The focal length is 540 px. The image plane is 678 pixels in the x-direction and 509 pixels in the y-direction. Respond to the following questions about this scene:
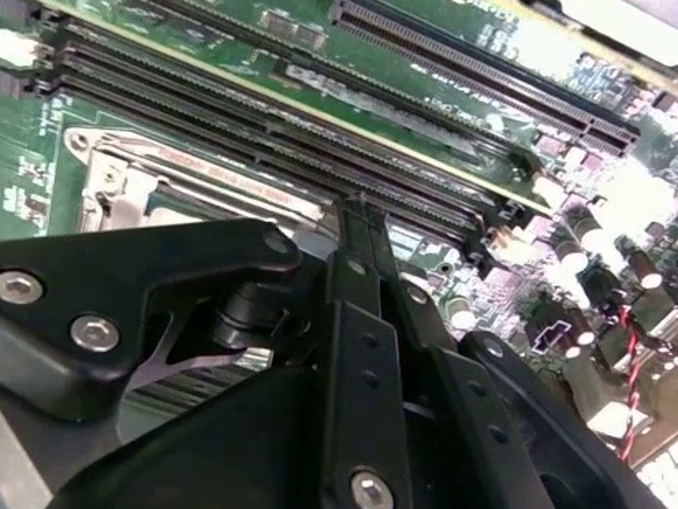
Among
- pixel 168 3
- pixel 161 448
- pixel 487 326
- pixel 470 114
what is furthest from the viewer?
pixel 487 326

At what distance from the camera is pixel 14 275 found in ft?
0.241

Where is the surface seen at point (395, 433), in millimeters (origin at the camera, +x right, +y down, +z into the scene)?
(8, 25, 76)

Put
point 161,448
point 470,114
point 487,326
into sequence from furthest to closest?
point 487,326 → point 470,114 → point 161,448

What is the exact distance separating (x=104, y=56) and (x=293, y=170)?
0.061m

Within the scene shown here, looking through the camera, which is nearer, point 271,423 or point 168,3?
point 271,423

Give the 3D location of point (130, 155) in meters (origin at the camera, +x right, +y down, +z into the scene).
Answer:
(-0.064, -0.031, 0.164)

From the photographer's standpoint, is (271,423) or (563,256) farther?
(563,256)

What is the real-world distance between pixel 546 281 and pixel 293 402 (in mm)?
134

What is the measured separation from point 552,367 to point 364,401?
0.518 feet

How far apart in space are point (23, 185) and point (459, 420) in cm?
15.9

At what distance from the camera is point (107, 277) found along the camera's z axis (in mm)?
83

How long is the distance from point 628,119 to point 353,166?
7.9 centimetres

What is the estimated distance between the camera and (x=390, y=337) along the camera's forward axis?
0.323 ft

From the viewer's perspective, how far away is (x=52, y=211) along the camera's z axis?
0.586 ft

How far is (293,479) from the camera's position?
70 mm

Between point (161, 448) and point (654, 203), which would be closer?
point (161, 448)

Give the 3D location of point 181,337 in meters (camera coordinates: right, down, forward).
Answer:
(-0.031, 0.016, 0.106)

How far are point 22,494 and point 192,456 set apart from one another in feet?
0.077

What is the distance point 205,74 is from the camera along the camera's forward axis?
0.146 m

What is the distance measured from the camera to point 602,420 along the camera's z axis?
0.621 ft

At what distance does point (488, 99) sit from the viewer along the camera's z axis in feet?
0.507

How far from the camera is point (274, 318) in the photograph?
11.2 centimetres
